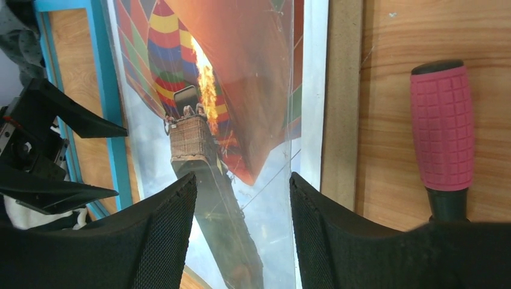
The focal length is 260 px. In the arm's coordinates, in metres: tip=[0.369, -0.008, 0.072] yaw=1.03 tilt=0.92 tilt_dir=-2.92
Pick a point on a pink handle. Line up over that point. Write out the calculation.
Pink handle: pixel (442, 117)
Spot straight below the gripper: (289, 158)
Error right in the image ≈ 0.086 m
Error up in the image ≈ 0.041 m
Image right, in the arm's axes = (cos(yaw), sin(yaw)) = (cos(1.03), sin(1.03)) = (0.515, 0.857)
Image up, in the arm's axes = (-sin(yaw), cos(yaw)) = (-0.857, 0.515)
Move = error right * image right + error up * image up = 0.086 * (0.515, 0.857) + 0.041 * (-0.857, 0.515) = (0.009, 0.095) m
Goal = tip + move = (0.369, -0.008) + (0.009, 0.095) = (0.378, 0.087) m
Distance to move = sqrt(0.009^2 + 0.095^2) = 0.095 m
Lined up before moving (within 0.02 m)? 0.095 >= 0.02, so no
